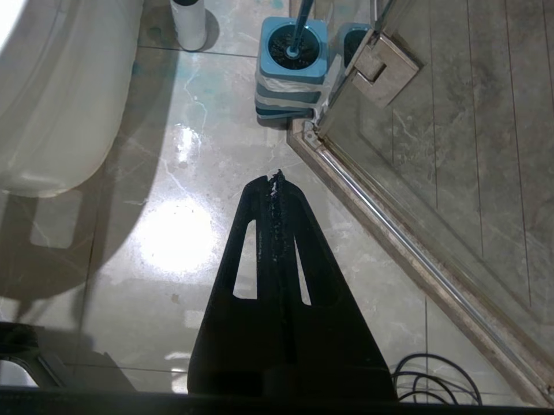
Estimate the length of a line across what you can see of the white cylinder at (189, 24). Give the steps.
Actual size ≈ 5.5 cm
Edge pixels: (175, 25), (205, 24)
Size in pixels = √((205 − 175)² + (25 − 24)²) = 30 px
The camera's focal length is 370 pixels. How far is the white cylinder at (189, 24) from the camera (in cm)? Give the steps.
Depth = focal length × actual size ÷ size in pixels = 370 × 5.5 ÷ 30 = 67.8 cm
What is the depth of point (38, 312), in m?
0.602
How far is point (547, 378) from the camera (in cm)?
51.5
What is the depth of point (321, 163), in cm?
60.0
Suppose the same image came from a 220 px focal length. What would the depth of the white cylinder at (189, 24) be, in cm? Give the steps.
Depth = focal length × actual size ÷ size in pixels = 220 × 5.5 ÷ 30 = 40.3 cm
